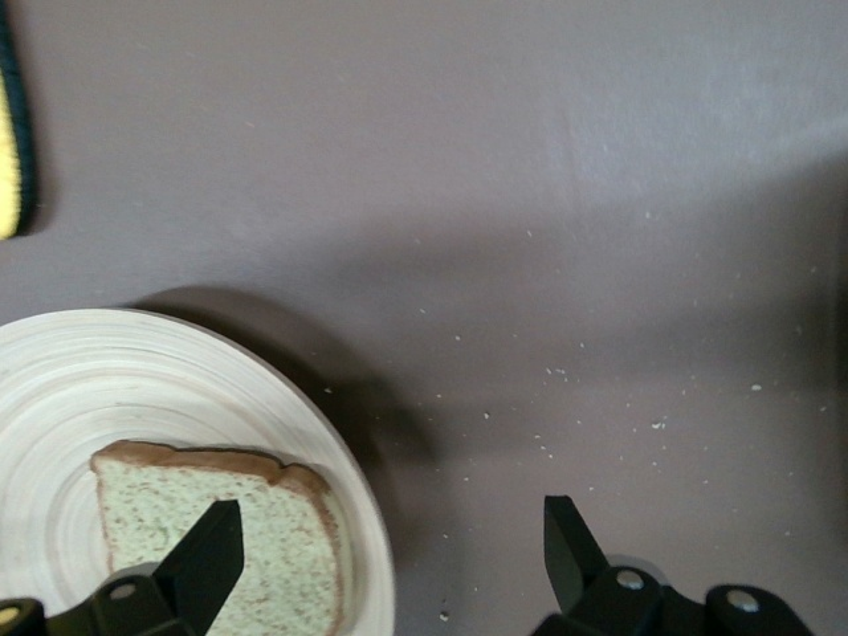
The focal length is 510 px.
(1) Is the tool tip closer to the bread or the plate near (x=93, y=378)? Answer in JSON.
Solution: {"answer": "bread"}
